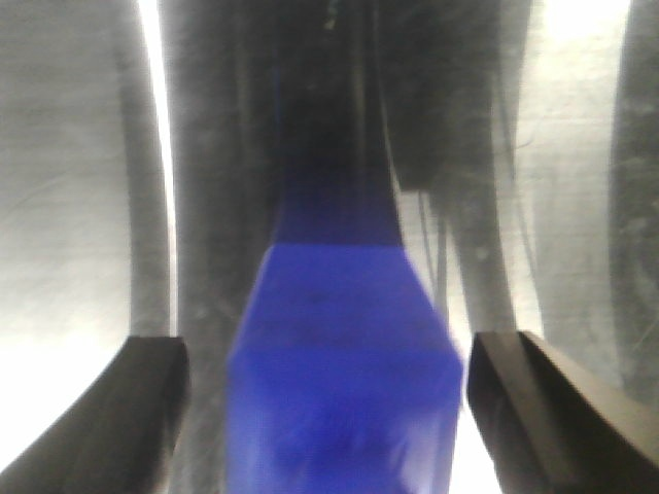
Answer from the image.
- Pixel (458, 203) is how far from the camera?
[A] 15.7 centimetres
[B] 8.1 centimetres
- A
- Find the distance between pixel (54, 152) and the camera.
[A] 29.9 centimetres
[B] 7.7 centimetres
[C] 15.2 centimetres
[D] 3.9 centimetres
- C
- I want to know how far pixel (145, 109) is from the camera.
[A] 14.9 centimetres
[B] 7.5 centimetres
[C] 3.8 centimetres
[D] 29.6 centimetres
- A
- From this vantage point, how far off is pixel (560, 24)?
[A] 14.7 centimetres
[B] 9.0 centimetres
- A
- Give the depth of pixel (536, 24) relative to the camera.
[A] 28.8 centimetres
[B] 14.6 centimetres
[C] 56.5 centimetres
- B
